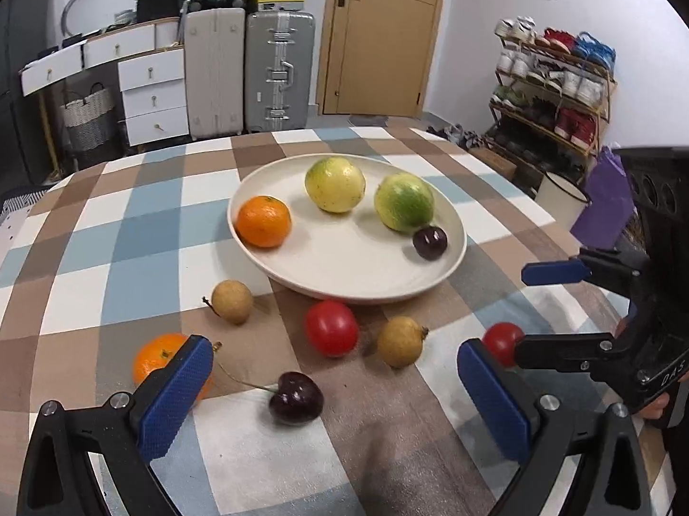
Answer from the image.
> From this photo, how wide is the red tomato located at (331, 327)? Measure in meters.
0.033 m
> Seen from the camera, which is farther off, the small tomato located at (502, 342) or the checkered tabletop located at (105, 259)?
The checkered tabletop
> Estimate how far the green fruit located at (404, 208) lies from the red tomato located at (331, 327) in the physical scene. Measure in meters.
0.141 m
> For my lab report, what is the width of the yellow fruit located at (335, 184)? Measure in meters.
0.060 m
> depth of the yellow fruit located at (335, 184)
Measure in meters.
0.279 m
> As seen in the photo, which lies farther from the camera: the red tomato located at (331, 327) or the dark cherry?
The red tomato
